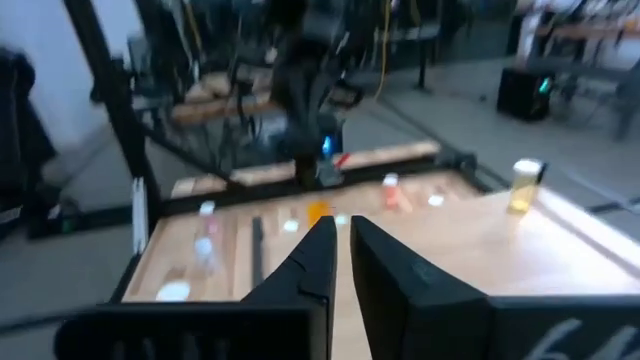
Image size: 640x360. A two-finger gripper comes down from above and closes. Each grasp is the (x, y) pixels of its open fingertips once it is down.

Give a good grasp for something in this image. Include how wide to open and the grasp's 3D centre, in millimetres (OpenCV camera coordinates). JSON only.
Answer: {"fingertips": [[246, 267], [275, 263]], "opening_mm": 32, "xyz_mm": [-64, 99, 367]}

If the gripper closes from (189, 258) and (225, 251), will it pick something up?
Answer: Yes

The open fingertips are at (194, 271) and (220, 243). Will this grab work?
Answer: Yes

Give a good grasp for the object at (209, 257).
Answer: [[192, 262], [221, 251]]

